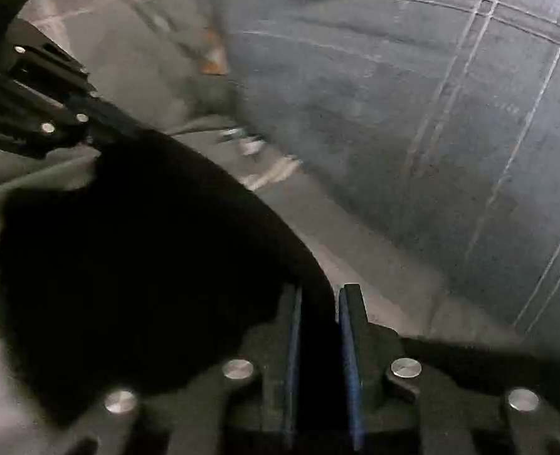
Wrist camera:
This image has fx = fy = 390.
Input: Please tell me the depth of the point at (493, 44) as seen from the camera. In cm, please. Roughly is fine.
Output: Approximately 27 centimetres
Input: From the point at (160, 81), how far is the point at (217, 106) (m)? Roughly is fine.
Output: Approximately 0.09 metres
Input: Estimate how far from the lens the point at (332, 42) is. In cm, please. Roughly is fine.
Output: Approximately 38 centimetres
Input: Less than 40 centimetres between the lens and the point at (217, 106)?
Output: No
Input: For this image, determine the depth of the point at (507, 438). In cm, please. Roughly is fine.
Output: Approximately 6 centimetres
